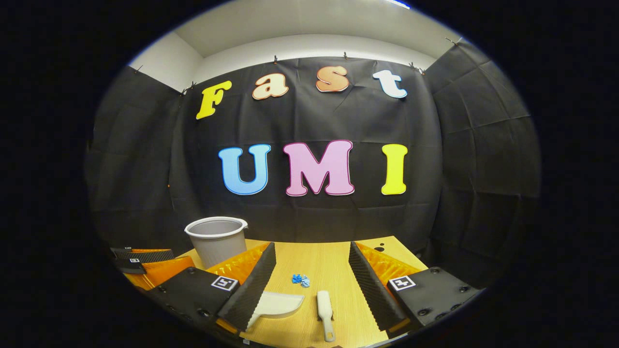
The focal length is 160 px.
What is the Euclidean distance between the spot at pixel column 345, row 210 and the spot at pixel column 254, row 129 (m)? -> It comes to 0.738 meters.
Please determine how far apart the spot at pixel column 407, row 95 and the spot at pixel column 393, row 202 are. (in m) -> I get 0.835 meters.
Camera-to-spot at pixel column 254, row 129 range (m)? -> 0.837 meters from the camera.
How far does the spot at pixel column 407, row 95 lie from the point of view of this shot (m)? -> About 0.770 meters from the camera.
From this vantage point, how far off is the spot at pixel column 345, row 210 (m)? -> About 0.817 meters.
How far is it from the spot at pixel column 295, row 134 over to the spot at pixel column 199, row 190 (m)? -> The distance is about 0.774 meters.
